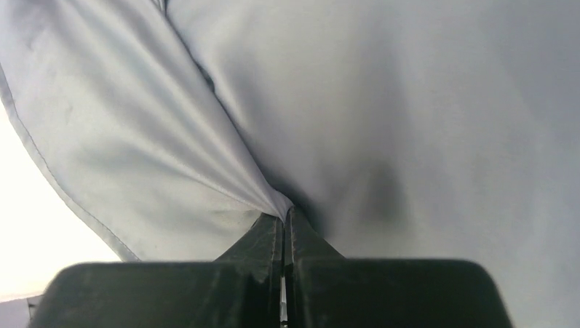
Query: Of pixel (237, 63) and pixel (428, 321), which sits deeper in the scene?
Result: Pixel (237, 63) is further away.
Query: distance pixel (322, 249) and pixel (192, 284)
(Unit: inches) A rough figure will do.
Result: Roughly 2 inches.
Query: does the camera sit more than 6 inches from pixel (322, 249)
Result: No.
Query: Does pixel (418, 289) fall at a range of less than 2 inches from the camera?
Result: Yes.
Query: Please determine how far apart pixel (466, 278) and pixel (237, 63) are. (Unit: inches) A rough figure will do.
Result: About 5 inches apart.
